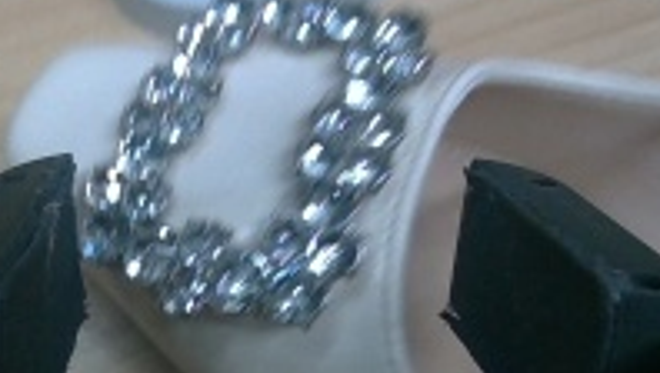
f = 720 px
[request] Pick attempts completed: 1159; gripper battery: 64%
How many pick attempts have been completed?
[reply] 1159 pick attempts have been completed.
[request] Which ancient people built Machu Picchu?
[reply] The Inca.
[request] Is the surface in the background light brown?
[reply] Yes, it is light brown.
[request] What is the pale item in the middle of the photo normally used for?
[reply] It is a shoe, worn on the foot to cover and protect it.
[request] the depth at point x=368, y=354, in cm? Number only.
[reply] 9.9
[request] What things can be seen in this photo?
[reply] A white shoe with a sparkly buckle, two black gripper fingers, a wood-look surface, and part of another pale item at the top.
